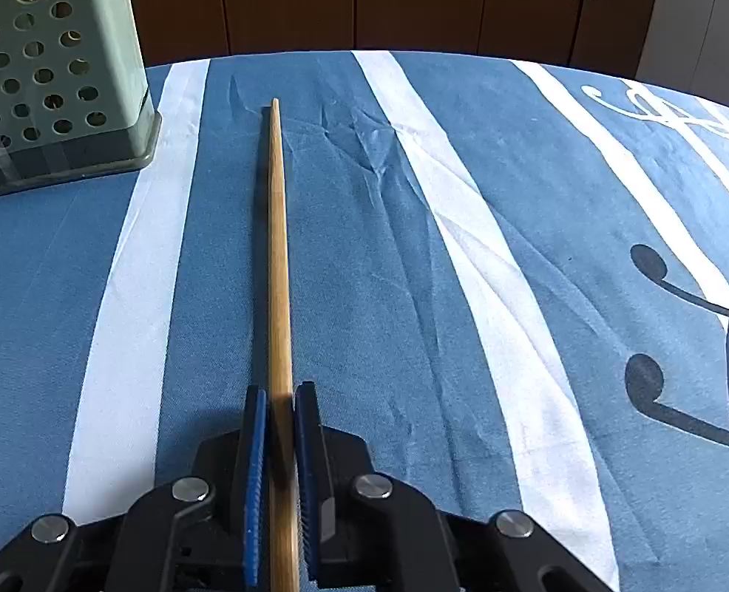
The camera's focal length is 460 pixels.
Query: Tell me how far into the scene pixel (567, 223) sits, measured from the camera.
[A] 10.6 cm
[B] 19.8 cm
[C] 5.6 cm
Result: B
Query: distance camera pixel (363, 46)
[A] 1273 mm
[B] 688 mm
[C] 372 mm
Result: A
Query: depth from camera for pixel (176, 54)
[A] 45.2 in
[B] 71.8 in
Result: A
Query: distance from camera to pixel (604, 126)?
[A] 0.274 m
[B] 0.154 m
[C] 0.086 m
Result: A
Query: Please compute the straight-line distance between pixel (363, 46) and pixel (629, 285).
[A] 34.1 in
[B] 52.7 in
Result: B
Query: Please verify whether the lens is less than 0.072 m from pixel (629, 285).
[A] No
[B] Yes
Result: A
